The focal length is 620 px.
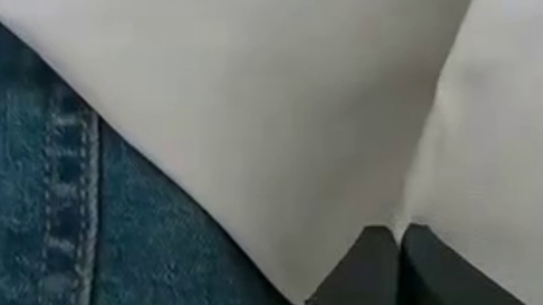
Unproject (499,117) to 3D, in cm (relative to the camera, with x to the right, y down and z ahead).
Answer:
(5.0, -0.8, 13.2)

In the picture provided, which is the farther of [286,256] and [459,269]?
[286,256]

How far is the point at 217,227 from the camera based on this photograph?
0.440 feet

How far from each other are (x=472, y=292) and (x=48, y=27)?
0.11 metres

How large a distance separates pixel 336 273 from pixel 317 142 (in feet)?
0.19

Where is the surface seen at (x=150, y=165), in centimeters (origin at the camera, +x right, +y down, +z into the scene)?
(-2.6, 0.3, 13.7)

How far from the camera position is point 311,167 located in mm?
137

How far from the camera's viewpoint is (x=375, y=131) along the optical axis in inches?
5.55

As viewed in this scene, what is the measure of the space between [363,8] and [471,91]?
0.113ft

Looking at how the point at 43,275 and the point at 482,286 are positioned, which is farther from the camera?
the point at 43,275

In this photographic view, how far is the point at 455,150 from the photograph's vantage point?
129 mm

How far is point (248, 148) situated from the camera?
13.7 cm

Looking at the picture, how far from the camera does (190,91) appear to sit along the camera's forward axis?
5.54 inches

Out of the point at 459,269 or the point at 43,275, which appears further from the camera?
the point at 43,275

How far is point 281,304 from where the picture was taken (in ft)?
0.42

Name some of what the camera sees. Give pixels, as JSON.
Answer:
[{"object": "beige garment", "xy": [423, 215]}]

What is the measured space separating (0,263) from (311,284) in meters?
0.06

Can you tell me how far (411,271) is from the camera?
0.281 ft
